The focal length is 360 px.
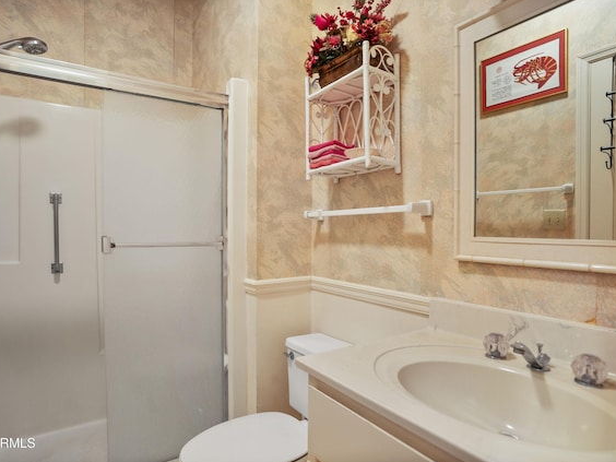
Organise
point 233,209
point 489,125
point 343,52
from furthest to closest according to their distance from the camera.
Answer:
point 233,209 > point 343,52 > point 489,125

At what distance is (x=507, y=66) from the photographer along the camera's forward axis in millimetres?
1033

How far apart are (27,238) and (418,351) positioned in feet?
6.57

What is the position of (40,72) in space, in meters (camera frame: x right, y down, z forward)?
(-0.95, -0.57, 1.26)

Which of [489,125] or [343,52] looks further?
[343,52]

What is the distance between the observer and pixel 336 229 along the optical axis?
1.60 m

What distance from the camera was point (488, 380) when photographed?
89 centimetres

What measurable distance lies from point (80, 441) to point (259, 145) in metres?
1.72

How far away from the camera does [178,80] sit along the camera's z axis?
238 centimetres

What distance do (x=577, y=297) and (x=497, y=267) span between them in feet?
0.65

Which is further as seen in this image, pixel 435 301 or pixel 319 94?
pixel 319 94

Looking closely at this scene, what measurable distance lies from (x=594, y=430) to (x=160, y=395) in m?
1.55

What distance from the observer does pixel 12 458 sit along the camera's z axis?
1.61 m

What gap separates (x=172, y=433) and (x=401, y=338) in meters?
1.21

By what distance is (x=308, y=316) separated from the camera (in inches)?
68.4

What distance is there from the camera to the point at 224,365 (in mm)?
1701

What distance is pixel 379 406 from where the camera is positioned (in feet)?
2.23

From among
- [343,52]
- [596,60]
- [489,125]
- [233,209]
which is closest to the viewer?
[596,60]

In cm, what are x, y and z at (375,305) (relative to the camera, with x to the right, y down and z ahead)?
(26, 29, 140)

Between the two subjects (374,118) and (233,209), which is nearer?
(374,118)

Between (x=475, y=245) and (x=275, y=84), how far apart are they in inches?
43.4

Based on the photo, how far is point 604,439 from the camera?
68cm

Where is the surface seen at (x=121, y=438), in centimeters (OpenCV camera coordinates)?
(-80, 89, 152)
